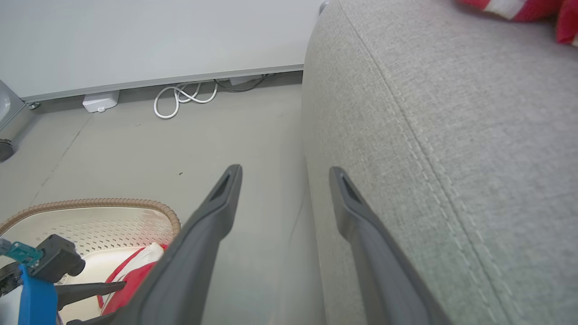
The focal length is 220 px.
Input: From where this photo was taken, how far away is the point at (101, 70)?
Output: 58.7 centimetres.
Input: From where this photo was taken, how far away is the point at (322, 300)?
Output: 35.3 centimetres.
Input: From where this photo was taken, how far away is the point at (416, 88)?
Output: 13.4 centimetres.
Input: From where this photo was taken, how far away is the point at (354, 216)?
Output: 7.3 centimetres.
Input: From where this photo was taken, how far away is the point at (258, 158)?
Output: 53.6 centimetres.
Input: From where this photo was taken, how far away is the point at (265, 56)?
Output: 61.1 centimetres.
